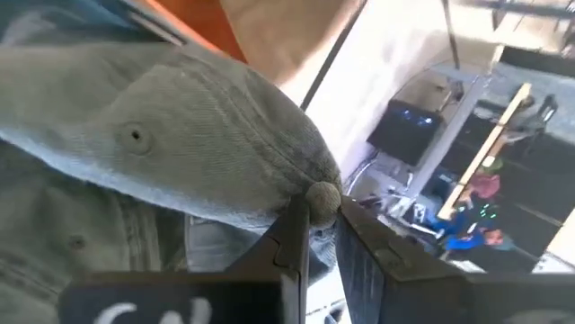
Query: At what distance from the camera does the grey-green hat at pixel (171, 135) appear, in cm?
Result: 10.0
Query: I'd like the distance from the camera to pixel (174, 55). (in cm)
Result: 11.6
